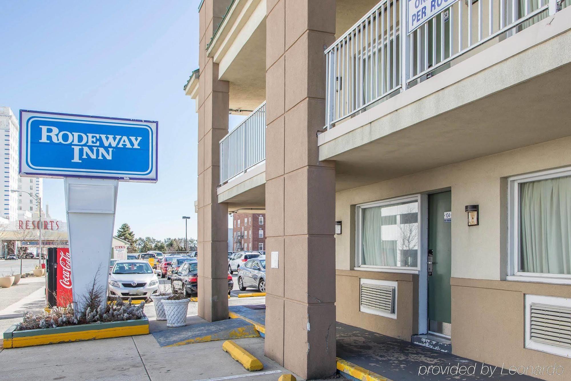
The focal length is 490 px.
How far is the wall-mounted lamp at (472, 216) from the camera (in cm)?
693.4
